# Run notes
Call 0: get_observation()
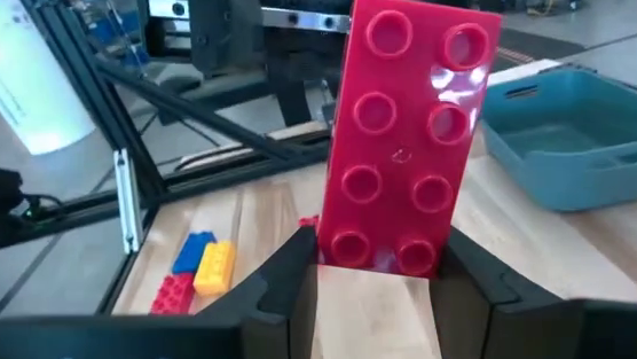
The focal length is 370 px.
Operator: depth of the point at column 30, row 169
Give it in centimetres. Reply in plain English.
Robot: That's 344.3cm.
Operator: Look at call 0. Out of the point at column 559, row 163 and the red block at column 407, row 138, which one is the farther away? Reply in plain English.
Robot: My answer is the point at column 559, row 163.
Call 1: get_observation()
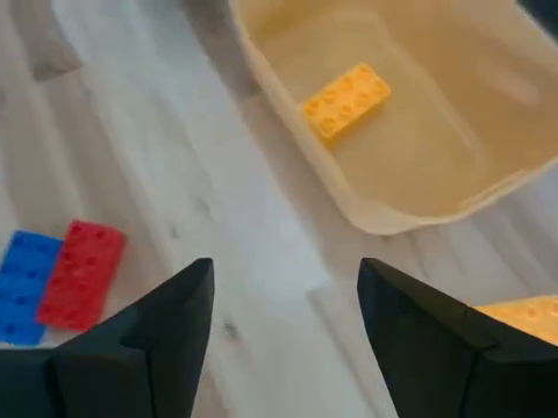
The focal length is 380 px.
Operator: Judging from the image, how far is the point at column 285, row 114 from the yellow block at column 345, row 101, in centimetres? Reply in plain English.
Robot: It comes to 4.6cm.
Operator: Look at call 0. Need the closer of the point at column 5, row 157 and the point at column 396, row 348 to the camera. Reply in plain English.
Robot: It looks like the point at column 396, row 348 is nearer.
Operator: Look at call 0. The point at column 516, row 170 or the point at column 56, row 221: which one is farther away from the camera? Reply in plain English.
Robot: Probably the point at column 56, row 221.
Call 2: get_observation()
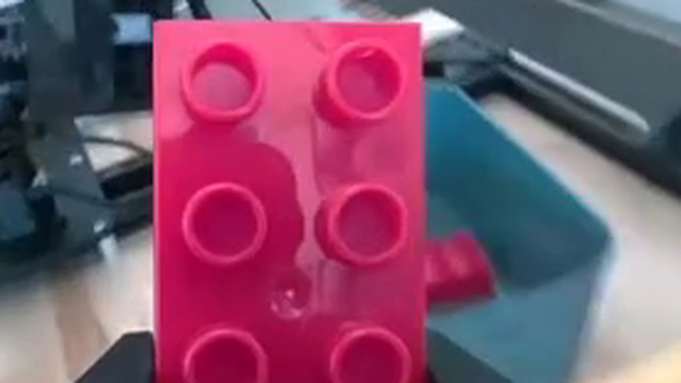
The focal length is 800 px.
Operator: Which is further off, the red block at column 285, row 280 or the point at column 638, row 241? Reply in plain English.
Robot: The farther one is the point at column 638, row 241.
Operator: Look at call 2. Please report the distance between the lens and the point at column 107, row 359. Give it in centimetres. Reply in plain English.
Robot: About 9.2cm from the camera.
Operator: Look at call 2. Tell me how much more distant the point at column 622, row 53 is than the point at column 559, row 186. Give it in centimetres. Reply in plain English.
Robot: By about 210.6cm.
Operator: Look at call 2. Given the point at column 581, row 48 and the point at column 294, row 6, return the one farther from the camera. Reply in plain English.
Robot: That would be the point at column 294, row 6.
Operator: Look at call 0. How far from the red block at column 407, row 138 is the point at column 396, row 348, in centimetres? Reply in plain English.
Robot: I get 26.2cm.
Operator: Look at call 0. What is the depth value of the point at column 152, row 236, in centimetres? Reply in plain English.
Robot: Roughly 53.2cm from the viewpoint.
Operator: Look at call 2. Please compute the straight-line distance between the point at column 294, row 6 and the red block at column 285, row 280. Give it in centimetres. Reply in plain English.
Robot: My estimate is 315.3cm.
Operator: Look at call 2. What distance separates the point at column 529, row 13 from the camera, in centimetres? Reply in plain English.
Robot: 281.0cm or so.
